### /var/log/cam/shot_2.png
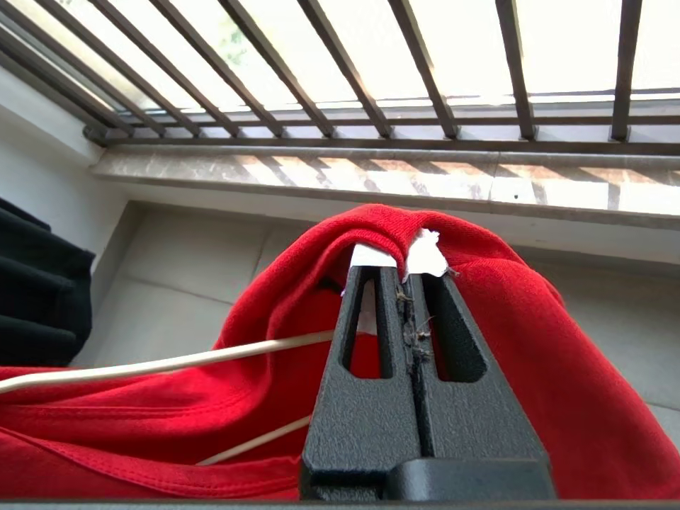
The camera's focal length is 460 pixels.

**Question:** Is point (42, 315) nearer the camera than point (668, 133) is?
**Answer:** no

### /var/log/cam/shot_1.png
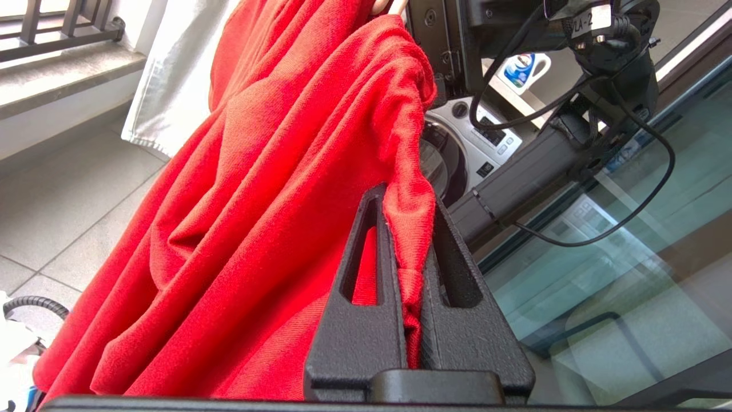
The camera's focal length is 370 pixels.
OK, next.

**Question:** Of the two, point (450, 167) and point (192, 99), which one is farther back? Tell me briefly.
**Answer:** Of point (450, 167) and point (192, 99), the one with the larger depth is point (450, 167).

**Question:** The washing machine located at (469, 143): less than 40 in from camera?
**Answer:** no

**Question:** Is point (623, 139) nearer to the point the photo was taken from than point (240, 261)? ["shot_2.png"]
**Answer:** yes

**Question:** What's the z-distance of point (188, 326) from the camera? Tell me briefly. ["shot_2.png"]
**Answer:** The distance from the camera to point (188, 326) is 54.6 in.

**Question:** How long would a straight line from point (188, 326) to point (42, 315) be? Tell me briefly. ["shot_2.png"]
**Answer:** The direct distance between point (188, 326) and point (42, 315) works out to 26.2 in.

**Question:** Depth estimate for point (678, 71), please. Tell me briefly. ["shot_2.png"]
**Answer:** The depth of point (678, 71) is 23.5 in.

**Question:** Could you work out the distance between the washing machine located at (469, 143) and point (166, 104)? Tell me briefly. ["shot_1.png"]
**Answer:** From the washing machine located at (469, 143) to point (166, 104) it is 40.8 in.

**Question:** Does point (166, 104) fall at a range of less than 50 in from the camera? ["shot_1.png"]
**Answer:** yes

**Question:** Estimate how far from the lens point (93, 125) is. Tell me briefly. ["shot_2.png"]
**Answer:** The estimated depth of point (93, 125) from the camera is 54.1 in.

